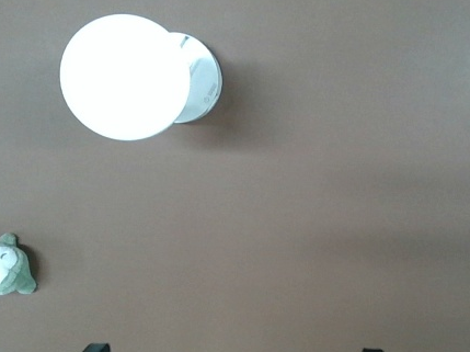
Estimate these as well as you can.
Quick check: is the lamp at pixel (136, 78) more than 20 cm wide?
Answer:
No.
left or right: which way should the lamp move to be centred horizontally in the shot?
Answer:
right
